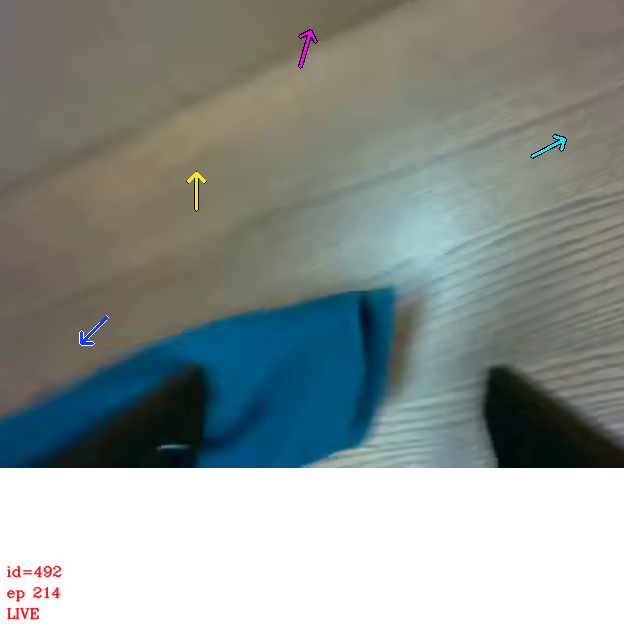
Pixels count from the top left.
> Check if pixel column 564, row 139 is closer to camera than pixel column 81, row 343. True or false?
true
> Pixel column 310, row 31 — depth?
44.4cm
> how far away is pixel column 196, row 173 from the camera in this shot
48.3cm
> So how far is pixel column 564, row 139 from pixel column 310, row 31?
27.6cm
